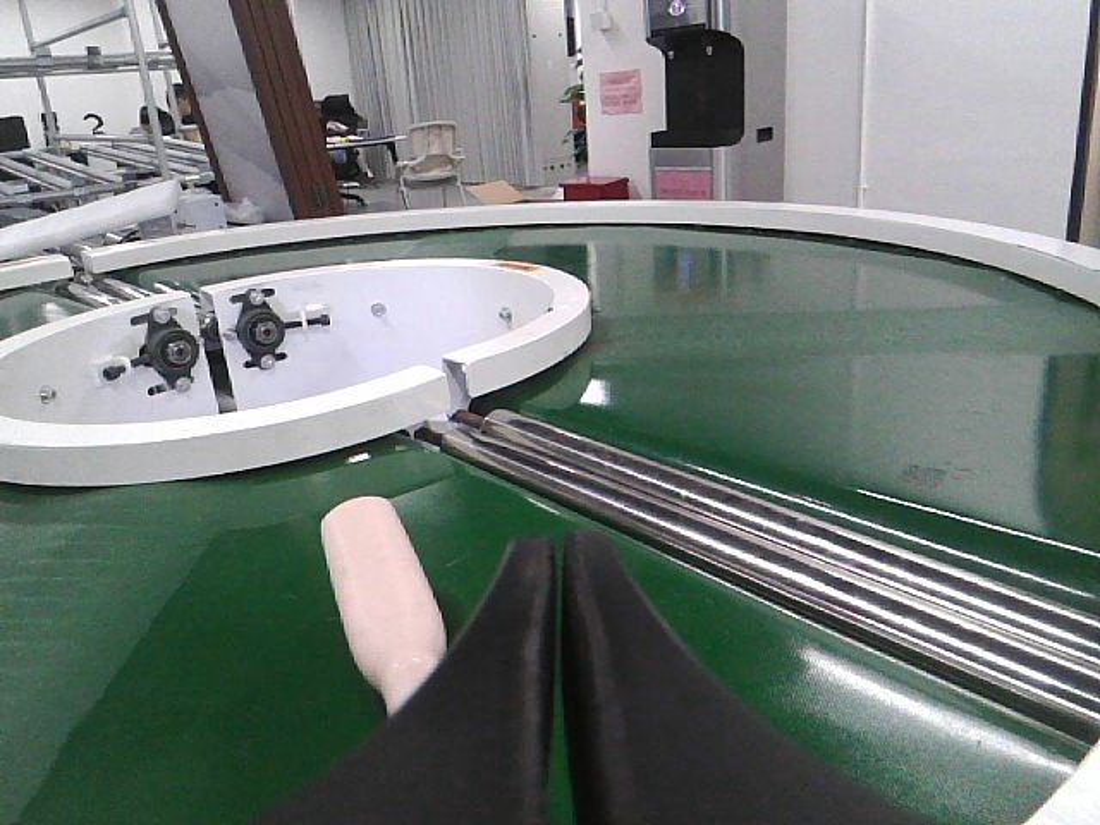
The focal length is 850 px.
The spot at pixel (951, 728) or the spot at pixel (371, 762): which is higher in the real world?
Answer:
The one that's higher is the spot at pixel (371, 762).
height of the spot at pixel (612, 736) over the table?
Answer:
The spot at pixel (612, 736) is 0.200 metres above the table.
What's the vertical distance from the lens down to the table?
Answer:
The lens's height over the table is 0.254 metres.
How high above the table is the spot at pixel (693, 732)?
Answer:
Relative to the table, the height of the spot at pixel (693, 732) is 0.199 metres.
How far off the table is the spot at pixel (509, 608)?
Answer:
Measured up from the table, the spot at pixel (509, 608) is at 0.198 metres.
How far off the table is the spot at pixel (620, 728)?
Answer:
Relative to the table, the height of the spot at pixel (620, 728) is 0.200 metres.
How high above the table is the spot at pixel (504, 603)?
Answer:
Relative to the table, the height of the spot at pixel (504, 603) is 0.197 metres.
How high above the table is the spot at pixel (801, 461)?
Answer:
Relative to the table, the height of the spot at pixel (801, 461) is 0.000 metres.
